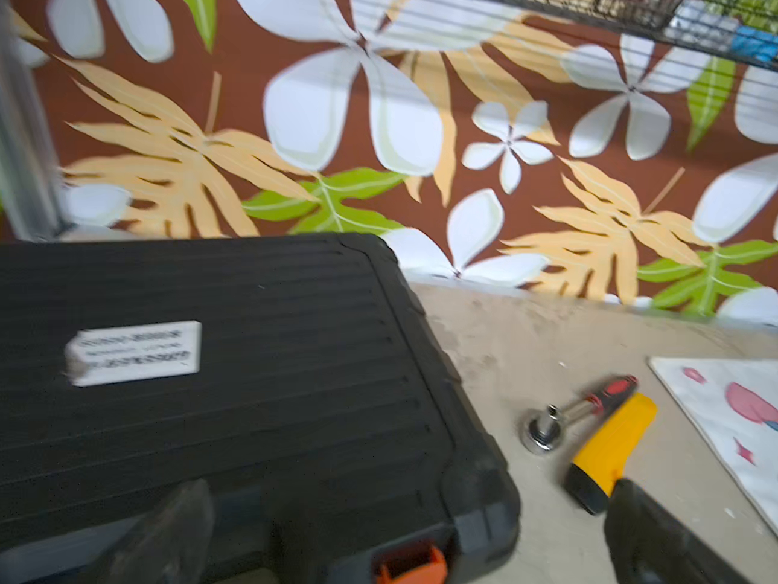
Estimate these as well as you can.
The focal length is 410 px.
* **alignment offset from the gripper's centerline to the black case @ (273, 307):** left by 96 mm, down by 61 mm
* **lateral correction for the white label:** left
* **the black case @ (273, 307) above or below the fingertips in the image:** above
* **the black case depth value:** 287 mm
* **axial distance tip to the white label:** 129 mm
